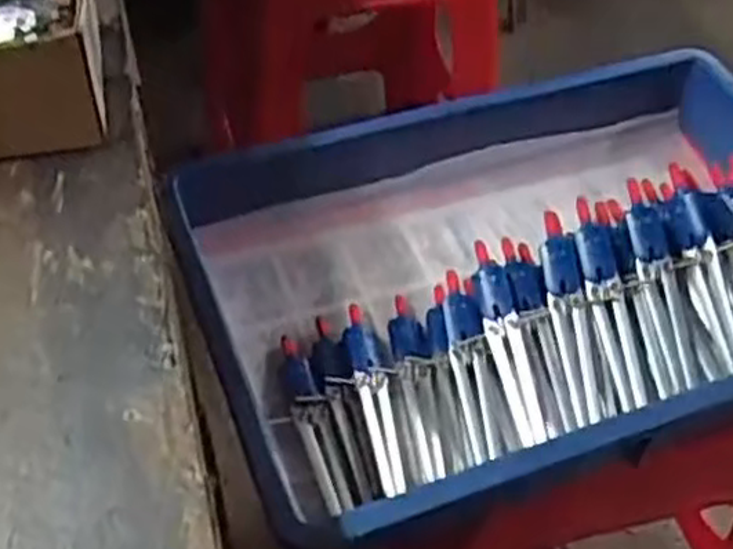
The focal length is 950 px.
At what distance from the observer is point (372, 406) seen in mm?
573

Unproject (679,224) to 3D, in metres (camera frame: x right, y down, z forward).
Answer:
(0.200, -0.032, 0.593)

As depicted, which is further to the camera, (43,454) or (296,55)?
(296,55)

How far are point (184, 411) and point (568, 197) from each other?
1.346ft

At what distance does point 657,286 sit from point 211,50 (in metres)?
0.776

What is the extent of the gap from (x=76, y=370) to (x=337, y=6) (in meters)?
0.693

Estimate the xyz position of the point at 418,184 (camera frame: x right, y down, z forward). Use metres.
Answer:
(0.038, -0.065, 0.682)

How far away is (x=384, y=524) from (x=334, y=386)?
0.129 meters

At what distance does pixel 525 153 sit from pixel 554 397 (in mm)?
215

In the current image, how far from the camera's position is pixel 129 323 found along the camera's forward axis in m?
0.437

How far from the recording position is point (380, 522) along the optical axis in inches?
18.28

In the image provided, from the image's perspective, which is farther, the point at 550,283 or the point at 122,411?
the point at 550,283

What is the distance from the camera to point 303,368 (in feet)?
1.933

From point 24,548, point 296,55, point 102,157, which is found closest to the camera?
point 24,548

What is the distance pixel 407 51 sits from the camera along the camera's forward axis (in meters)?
1.173

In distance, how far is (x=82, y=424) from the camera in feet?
1.329

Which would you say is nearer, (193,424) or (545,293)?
(193,424)

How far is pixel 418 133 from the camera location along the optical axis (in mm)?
664

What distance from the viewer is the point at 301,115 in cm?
137.4

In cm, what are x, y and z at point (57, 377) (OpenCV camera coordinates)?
(-13.4, 4.5, 42.2)

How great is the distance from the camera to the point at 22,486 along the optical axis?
385 millimetres

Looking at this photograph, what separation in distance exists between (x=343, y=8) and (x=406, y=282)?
481mm

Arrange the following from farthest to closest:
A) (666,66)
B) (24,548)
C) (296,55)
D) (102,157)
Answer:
(296,55)
(666,66)
(102,157)
(24,548)
